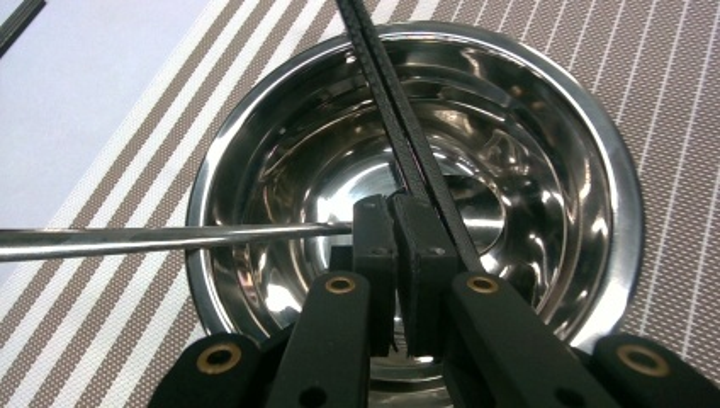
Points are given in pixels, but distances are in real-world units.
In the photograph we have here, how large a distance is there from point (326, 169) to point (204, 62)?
12.7 centimetres

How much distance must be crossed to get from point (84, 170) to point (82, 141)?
0.022 m

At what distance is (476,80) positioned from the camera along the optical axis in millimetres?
134

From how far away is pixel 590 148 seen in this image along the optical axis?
10.8 centimetres

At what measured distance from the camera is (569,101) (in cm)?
11.3

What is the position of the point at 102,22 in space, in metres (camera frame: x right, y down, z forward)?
(-0.185, -0.131, 0.265)

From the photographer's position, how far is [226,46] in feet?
0.747

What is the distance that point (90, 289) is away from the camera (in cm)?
18.3

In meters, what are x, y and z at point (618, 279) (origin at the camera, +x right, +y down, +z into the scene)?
(0.066, 0.019, 0.093)

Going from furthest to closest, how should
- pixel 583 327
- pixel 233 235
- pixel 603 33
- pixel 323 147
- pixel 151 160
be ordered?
pixel 151 160 > pixel 603 33 > pixel 323 147 > pixel 233 235 > pixel 583 327

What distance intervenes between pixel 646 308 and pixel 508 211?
59 millimetres

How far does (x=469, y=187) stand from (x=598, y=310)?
0.064 metres

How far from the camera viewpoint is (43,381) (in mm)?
170

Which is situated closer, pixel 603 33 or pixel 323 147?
pixel 323 147

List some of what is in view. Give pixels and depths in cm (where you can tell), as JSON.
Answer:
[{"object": "thin silver rod", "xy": [168, 238], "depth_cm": 11.6}, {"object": "steel bowl", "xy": [542, 170], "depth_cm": 12.9}, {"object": "thin black stick", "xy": [391, 84]}]

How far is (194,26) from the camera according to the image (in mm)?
241

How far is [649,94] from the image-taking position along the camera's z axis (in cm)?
16.2

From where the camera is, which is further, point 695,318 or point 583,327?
point 695,318
